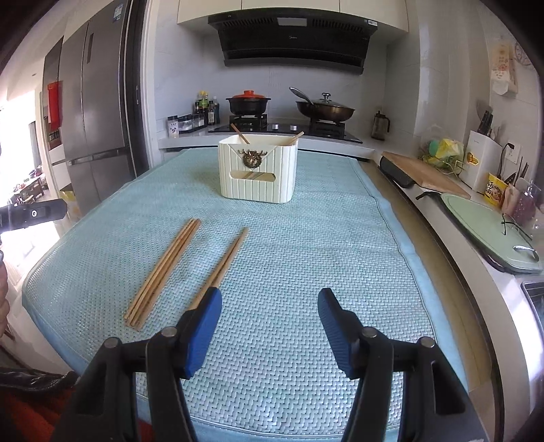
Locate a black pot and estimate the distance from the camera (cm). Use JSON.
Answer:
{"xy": [248, 102], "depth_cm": 92.1}

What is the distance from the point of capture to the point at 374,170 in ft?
2.300

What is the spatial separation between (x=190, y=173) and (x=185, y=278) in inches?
16.86

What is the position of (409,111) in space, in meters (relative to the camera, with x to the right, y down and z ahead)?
(0.703, -0.618, 0.725)

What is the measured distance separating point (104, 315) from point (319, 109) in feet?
3.501

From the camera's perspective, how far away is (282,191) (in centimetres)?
41.9

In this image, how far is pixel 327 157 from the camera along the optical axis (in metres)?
0.750

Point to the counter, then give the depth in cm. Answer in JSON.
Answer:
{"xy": [190, 136], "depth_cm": 85.4}

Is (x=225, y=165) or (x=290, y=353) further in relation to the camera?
(x=225, y=165)

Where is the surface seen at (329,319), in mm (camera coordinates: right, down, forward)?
(29, 41, 93)

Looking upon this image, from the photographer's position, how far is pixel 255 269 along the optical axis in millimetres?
283

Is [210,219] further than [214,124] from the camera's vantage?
No

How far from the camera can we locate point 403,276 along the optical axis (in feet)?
0.876

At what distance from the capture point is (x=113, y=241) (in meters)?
0.318

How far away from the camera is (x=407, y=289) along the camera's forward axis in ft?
0.810

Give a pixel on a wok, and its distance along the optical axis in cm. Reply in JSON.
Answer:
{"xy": [325, 111], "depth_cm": 85.1}

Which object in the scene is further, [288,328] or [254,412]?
[288,328]

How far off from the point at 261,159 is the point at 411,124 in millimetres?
878

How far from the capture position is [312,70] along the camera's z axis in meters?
1.008

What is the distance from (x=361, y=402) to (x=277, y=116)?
4.803 feet
